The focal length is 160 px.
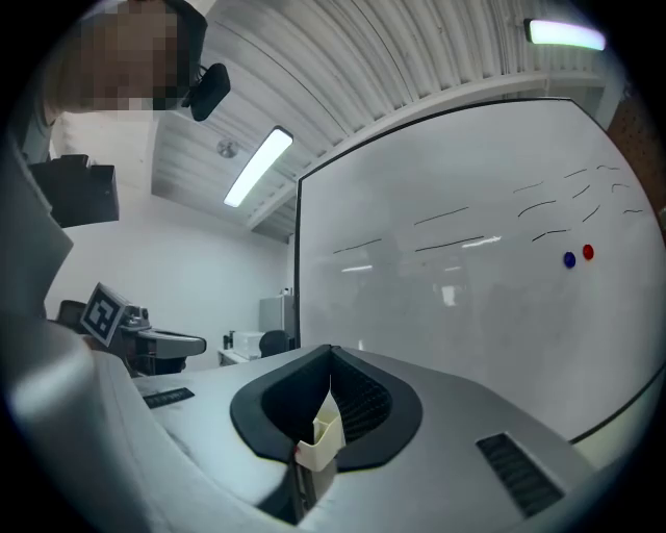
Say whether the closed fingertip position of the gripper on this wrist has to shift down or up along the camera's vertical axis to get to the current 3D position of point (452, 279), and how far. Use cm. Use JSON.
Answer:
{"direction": "up", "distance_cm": 2.7}

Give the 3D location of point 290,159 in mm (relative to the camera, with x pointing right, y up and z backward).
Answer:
(-540, 1303, -1686)

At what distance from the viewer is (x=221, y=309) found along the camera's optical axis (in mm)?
1994

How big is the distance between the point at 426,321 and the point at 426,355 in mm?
64

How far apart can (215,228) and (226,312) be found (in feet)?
4.48

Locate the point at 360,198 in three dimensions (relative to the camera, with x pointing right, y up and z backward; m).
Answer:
(0.070, 0.182, -0.403)

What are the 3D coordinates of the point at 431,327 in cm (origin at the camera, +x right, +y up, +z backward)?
(17.5, -11.2, -24.8)

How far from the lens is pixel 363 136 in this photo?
134.7cm

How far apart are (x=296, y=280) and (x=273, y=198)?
2.18 meters

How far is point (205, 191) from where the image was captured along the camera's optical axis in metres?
1.81

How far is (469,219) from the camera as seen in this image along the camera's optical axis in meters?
0.25

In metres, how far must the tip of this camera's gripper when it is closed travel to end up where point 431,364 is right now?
0.25

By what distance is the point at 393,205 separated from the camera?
345 mm

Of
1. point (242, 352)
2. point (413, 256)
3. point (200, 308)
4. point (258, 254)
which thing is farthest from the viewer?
point (258, 254)

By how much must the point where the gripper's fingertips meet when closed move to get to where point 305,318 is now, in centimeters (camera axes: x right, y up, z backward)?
(-7.2, -8.8, -29.9)

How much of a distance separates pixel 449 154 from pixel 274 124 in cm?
176.2

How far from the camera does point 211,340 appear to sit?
1767 mm

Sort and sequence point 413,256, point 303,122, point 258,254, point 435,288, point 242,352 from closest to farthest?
point 435,288
point 413,256
point 303,122
point 242,352
point 258,254

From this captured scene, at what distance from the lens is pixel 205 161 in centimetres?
140.8

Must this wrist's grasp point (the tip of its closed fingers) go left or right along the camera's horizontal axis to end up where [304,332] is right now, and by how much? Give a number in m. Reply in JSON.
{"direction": "left", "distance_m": 0.074}

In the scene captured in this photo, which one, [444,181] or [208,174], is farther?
[208,174]

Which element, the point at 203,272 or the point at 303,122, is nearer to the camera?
the point at 303,122

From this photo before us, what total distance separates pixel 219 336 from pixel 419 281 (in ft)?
8.61

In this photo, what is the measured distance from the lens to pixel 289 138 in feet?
3.50

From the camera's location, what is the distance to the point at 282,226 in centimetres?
299.2

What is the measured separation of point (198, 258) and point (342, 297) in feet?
8.37
